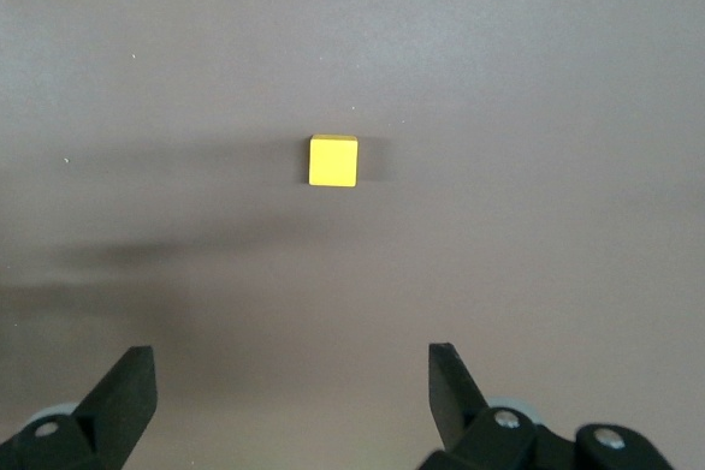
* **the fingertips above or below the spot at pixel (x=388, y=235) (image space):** Below.
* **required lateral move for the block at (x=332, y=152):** Right.
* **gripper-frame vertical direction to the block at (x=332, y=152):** Up.
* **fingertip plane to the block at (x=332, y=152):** 33.5 cm.
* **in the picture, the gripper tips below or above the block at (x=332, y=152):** Below.
